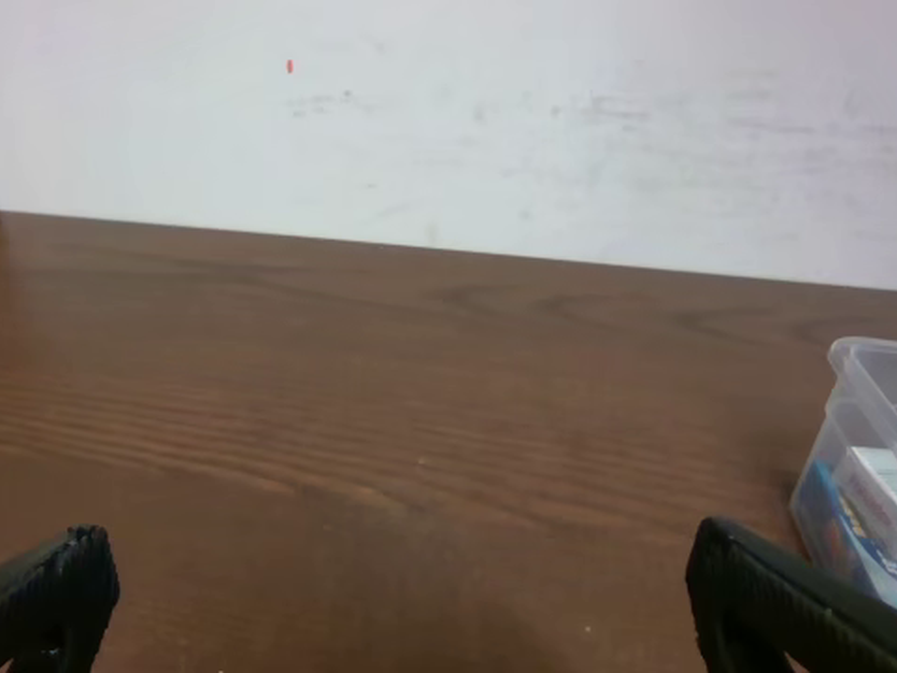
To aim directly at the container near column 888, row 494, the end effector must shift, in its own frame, down.
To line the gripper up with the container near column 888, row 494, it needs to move 22.0 cm to the right.
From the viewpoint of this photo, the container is 26.3 cm away.
